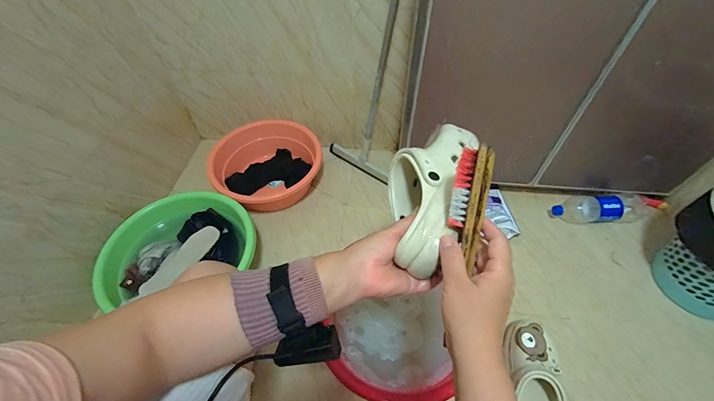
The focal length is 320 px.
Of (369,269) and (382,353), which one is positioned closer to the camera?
(369,269)

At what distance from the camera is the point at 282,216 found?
1014mm

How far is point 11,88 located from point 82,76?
16.5cm

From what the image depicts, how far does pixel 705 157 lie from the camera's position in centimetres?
80.4

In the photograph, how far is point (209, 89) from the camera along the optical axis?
1035mm

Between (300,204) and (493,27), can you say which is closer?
(493,27)

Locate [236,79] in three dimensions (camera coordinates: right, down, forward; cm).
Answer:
(-37.3, -37.6, 100.5)

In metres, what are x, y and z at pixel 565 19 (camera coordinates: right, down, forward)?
(0.402, -0.348, 0.624)

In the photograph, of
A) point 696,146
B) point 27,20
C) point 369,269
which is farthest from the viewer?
point 696,146

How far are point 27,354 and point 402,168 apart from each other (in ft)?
1.34

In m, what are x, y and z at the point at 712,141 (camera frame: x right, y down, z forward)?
(0.849, -0.142, 0.776)

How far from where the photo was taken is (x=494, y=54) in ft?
2.29

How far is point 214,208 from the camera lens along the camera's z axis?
918mm

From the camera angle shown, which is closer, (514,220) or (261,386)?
(261,386)

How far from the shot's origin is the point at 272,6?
81.3cm

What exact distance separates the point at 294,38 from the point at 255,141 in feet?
1.22

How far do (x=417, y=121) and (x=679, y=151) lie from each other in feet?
2.18

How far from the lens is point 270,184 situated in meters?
1.07

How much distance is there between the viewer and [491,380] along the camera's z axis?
0.877ft

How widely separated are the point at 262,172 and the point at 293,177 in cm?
10.0

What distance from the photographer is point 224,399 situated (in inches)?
15.28

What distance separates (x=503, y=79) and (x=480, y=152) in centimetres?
50.9

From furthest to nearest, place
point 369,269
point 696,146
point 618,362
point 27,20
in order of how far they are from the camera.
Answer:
point 696,146
point 618,362
point 27,20
point 369,269
